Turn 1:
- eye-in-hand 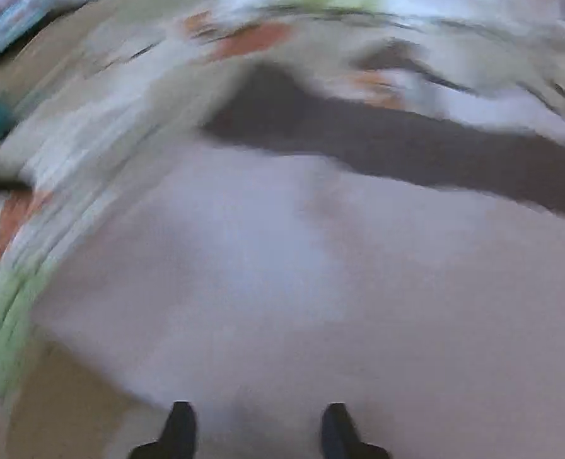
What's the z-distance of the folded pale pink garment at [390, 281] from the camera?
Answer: 137 millimeters
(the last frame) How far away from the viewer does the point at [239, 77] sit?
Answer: 264 millimeters
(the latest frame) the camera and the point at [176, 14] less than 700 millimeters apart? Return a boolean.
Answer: true
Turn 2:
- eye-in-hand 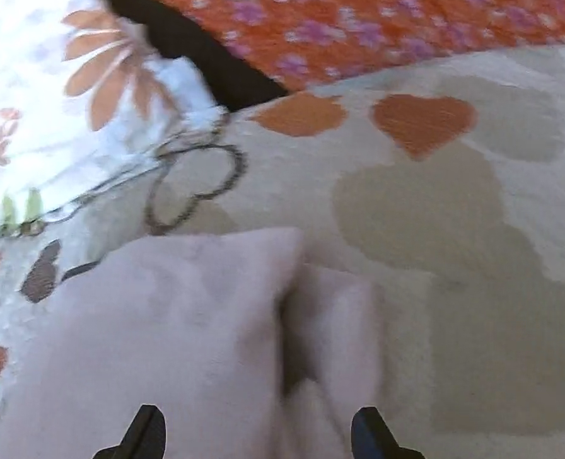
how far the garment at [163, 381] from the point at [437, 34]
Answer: 413 millimeters
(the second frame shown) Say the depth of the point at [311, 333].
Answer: 182 millimeters
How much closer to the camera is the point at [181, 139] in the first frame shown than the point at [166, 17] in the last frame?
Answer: 144 millimeters
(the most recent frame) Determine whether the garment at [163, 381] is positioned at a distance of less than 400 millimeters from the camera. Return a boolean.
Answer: true
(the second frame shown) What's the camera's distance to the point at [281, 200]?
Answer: 274 millimeters
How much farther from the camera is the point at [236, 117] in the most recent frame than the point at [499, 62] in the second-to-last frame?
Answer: 158 millimeters
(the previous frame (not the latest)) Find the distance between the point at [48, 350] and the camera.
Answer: 145 millimeters
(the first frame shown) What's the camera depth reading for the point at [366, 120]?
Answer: 202 millimeters
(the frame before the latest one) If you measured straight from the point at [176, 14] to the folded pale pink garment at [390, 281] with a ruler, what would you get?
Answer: 424 millimeters
